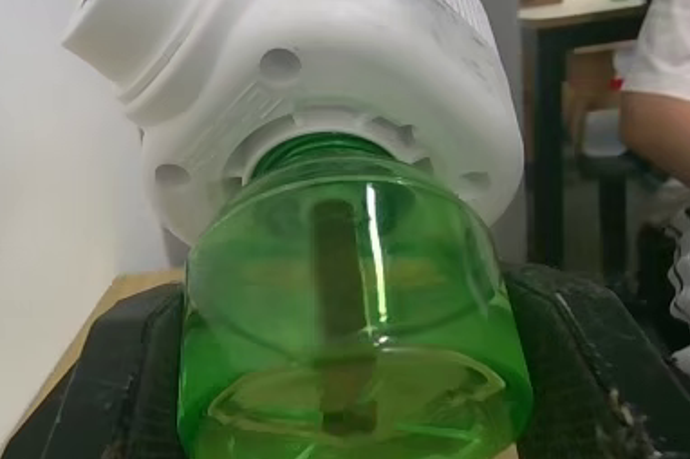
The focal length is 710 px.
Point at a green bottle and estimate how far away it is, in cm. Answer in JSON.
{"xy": [351, 347], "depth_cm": 7.3}
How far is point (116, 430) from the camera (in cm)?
6.5
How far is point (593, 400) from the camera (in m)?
0.068
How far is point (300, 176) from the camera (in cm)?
8.6
